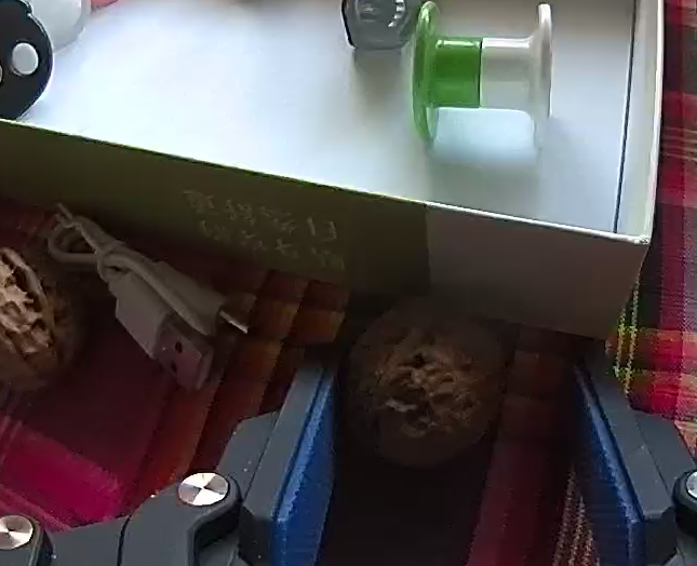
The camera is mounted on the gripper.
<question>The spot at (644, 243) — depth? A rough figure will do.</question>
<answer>about 0.10 m</answer>
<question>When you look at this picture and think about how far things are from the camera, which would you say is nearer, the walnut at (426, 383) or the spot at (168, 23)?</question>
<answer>the walnut at (426, 383)</answer>
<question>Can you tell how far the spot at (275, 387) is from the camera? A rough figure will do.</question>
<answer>about 0.13 m</answer>
